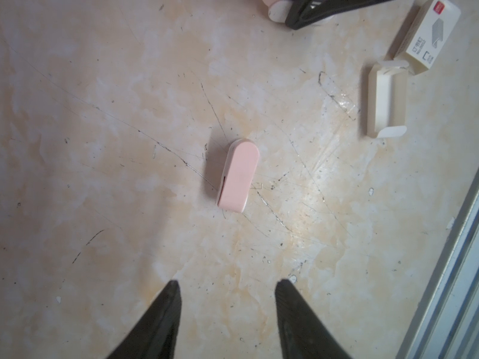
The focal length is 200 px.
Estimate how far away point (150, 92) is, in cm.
19.7
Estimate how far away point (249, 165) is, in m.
0.171
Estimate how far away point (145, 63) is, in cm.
19.4
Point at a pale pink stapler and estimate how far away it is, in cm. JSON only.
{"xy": [241, 161], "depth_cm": 17.0}
